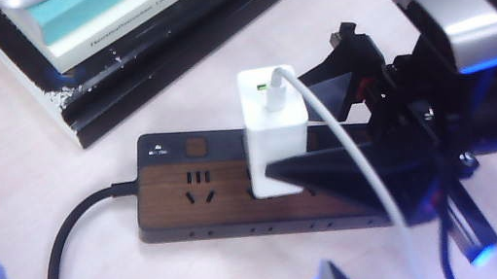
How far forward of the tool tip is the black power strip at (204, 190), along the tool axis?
6.6 inches
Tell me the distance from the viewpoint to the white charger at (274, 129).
8.9 inches
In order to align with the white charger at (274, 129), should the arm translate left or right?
Right
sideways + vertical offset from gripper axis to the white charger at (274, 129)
1.8 inches to the right and 1.9 inches down
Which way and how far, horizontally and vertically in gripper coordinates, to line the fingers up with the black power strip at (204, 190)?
0.4 inches to the right and 5.1 inches down
